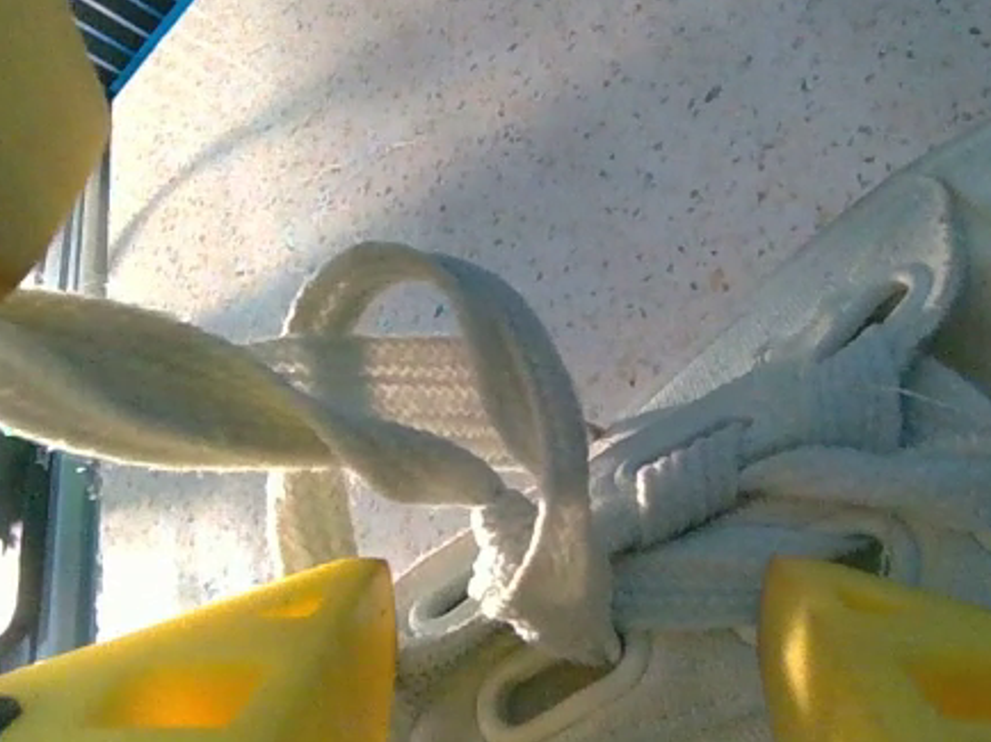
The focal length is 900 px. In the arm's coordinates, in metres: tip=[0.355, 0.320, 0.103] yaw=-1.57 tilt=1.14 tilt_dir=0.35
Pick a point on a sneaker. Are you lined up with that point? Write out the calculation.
Sneaker: pixel (967, 405)
Spot straight below the gripper: (687, 634)
Offset right in the picture ≈ 0.035 m
Offset up in the picture ≈ 0.026 m
Picture right, in the arm's axes = (cos(yaw), sin(yaw)) = (cos(-1.57), sin(-1.57)) = (0.001, -1.000)
Picture up, in the arm's axes = (-sin(yaw), cos(yaw)) = (1.000, 0.001)
Move = offset right · picture right + offset up · picture up = 0.035 · (0.001, -1.000) + 0.026 · (1.000, 0.001) = (0.026, -0.035) m
Target = tip + move = (0.355, 0.320) + (0.026, -0.035) = (0.381, 0.285) m
Length of the move = √(0.026² + (-0.035)²) = 0.044 m
Lined up (within 0.02 m)? 0.044 ≥ 0.02, so no
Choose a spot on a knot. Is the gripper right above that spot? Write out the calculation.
Knot: pixel (683, 489)
Spot straight below the gripper: (687, 634)
Offset right in the picture ≈ 0.003 m
Offset up in the picture ≈ 0.017 m
Picture right, in the arm's axes = (cos(yaw), sin(yaw)) = (cos(-1.57), sin(-1.57)) = (0.001, -1.000)
Picture up, in the arm's axes = (-sin(yaw), cos(yaw)) = (1.000, 0.001)
Move = offset right · picture right + offset up · picture up = 0.003 · (0.001, -1.000) + 0.017 · (1.000, 0.001) = (0.017, -0.003) m
Target = tip + move = (0.355, 0.320) + (0.017, -0.003) = (0.372, 0.317) m
Length of the move = √(0.017² + (-0.003)²) = 0.017 m
Lined up (within 0.02 m)? 0.017 < 0.02, so yes
